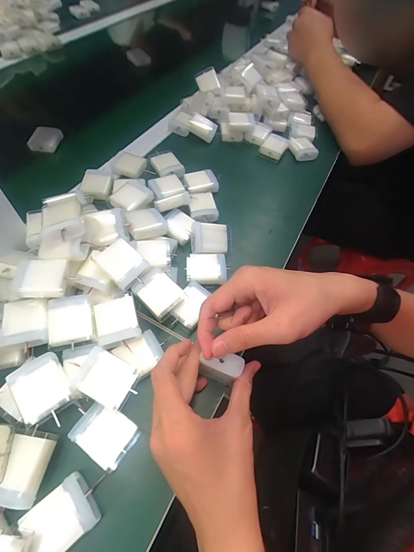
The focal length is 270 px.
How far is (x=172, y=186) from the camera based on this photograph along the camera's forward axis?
41.8 centimetres

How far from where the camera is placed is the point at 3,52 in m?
0.63

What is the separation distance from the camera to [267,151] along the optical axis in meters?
0.49

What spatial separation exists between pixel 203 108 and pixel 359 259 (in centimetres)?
68.4

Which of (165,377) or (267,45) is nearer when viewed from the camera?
(165,377)

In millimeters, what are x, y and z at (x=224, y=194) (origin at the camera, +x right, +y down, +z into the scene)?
(28, -133, 439)

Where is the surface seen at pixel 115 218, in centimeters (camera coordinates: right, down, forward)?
(-10.9, -6.8, 32.1)

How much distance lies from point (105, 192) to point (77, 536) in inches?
14.83

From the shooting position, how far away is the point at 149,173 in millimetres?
446

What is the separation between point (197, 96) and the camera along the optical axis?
0.53 m

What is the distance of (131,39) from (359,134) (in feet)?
5.26

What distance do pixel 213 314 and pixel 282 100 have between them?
0.52 metres

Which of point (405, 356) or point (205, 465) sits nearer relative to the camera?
point (205, 465)

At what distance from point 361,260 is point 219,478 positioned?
871 mm

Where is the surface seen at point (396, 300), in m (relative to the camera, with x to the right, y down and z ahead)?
(0.193, 0.025, 0.276)

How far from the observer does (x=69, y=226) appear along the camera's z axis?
0.28 metres

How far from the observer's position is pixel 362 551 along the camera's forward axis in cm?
26.8

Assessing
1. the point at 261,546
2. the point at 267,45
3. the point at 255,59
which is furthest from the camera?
the point at 267,45

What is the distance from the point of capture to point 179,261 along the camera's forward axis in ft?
1.21

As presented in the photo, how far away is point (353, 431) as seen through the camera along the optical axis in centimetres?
35.6

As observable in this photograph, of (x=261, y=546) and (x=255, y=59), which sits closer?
(x=261, y=546)

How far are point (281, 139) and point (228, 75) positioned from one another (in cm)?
22.2

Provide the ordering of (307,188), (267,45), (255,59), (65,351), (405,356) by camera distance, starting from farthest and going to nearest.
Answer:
1. (267,45)
2. (255,59)
3. (307,188)
4. (405,356)
5. (65,351)
